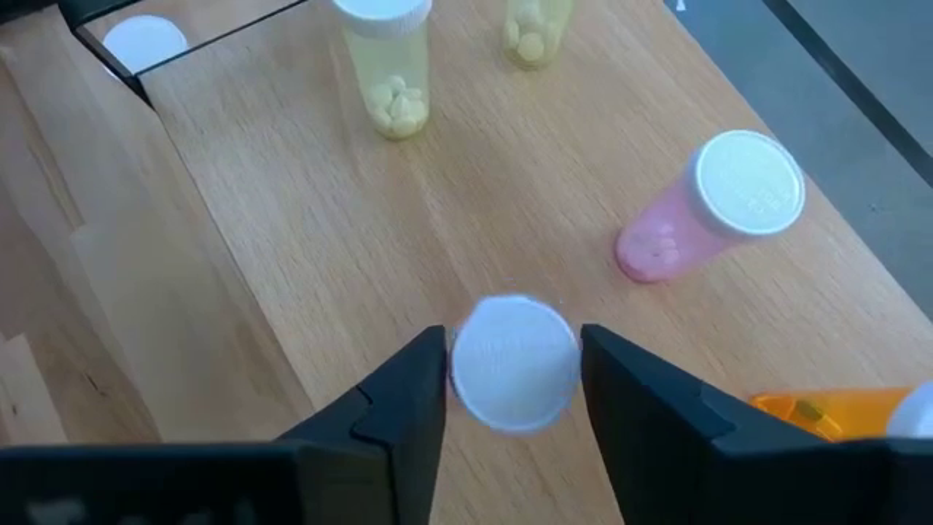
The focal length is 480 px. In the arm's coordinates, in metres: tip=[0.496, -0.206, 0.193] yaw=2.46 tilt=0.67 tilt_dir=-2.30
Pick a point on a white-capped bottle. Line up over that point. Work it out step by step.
White-capped bottle: at (509, 362)
Spot straight below the gripper: (523, 344)
Error right in the picture: about -0.004 m
Error up in the picture: about -0.005 m
Picture right, in the arm's axes = (cos(yaw), sin(yaw)) = (cos(2.46), sin(2.46)) = (-0.777, 0.630)
Picture up, in the arm's axes = (-sin(yaw), cos(yaw)) = (-0.630, -0.777)
Move = error right * picture right + error up * picture up = -0.004 * (-0.777, 0.630) + (-0.005) * (-0.630, -0.777) = (0.006, 0.001) m
Goal = tip + move = (0.496, -0.206) + (0.006, 0.001) = (0.502, -0.205) m
Distance to move = sqrt(0.006^2 + 0.001^2) = 0.006 m
Lined up before the move (within 0.02 m)? 0.006 < 0.02, so yes
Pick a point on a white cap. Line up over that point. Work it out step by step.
White cap: at (509, 328)
Spot straight below the gripper: (523, 344)
Error right in the picture: about -0.004 m
Error up in the picture: about 0.002 m
Picture right, in the arm's axes = (cos(yaw), sin(yaw)) = (cos(2.46), sin(2.46)) = (-0.777, 0.630)
Picture up, in the arm's axes = (-sin(yaw), cos(yaw)) = (-0.630, -0.777)
Move = error right * picture right + error up * picture up = -0.004 * (-0.777, 0.630) + 0.002 * (-0.630, -0.777) = (0.002, -0.004) m
Goal = tip + move = (0.496, -0.206) + (0.002, -0.004) = (0.498, -0.210) m
Distance to move = sqrt(0.002^2 + (-0.004)^2) = 0.004 m
Lined up before the move (within 0.02 m)? 0.004 < 0.02, so yes
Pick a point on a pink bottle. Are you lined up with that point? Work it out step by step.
Pink bottle: at (712, 204)
Spot straight below the gripper: (523, 344)
Error right in the picture: about 0.041 m
Error up in the picture: about 0.030 m
Picture right, in the arm's axes = (cos(yaw), sin(yaw)) = (cos(2.46), sin(2.46)) = (-0.777, 0.630)
Picture up, in the arm's axes = (-sin(yaw), cos(yaw)) = (-0.630, -0.777)
Move = error right * picture right + error up * picture up = 0.041 * (-0.777, 0.630) + 0.030 * (-0.630, -0.777) = (-0.051, 0.003) m
Goal = tip + move = (0.496, -0.206) + (-0.051, 0.003) = (0.445, -0.203) m
Distance to move = sqrt((-0.051)^2 + 0.003^2) = 0.051 m
Lined up (within 0.02 m)? 0.051 >= 0.02, so no
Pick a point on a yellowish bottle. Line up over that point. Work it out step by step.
Yellowish bottle: at (388, 66)
Spot straight below the gripper: (523, 344)
Error right in the picture: about -0.036 m
Error up in the picture: about 0.081 m
Picture right, in the arm's axes = (cos(yaw), sin(yaw)) = (cos(2.46), sin(2.46)) = (-0.777, 0.630)
Picture up, in the arm's axes = (-sin(yaw), cos(yaw)) = (-0.630, -0.777)
Move = error right * picture right + error up * picture up = -0.036 * (-0.777, 0.630) + 0.081 * (-0.630, -0.777) = (-0.023, -0.086) m
Goal = tip + move = (0.496, -0.206) + (-0.023, -0.086) = (0.473, -0.292) m
Distance to move = sqrt((-0.023)^2 + (-0.086)^2) = 0.089 m
Lined up before the move (within 0.02 m)? 0.089 >= 0.02, so no
